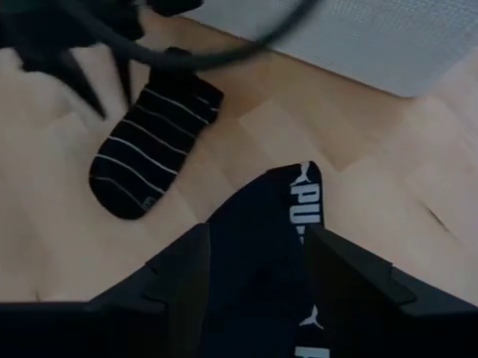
**Assuming camera axes x right, y down, z forward, what's the position vector of the sock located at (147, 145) with respect to the gripper fingertips, in mm?**
(-84, -52, 196)

